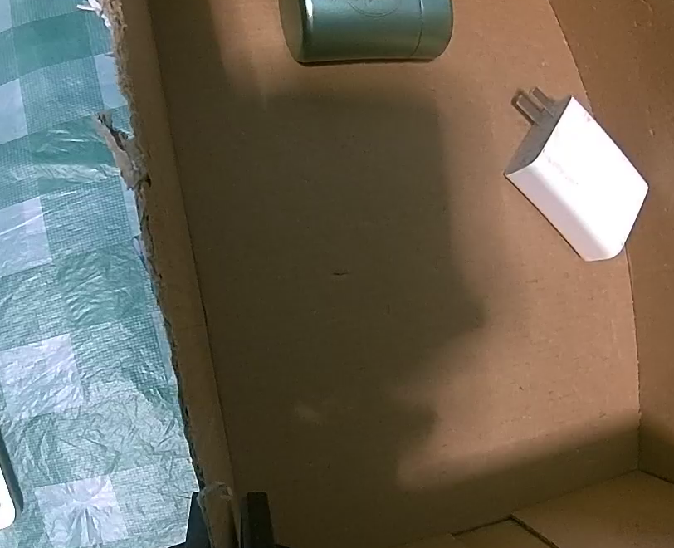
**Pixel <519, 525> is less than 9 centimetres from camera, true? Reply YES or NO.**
NO

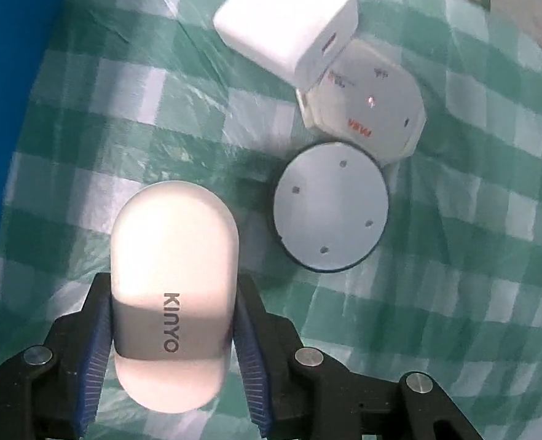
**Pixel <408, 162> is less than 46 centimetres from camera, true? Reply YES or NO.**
YES

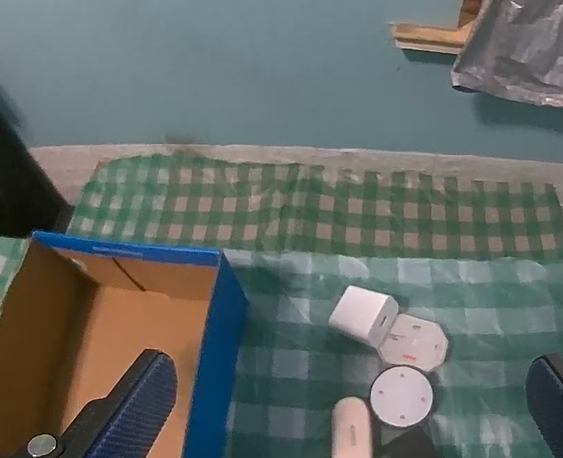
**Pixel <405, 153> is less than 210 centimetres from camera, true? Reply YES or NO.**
YES

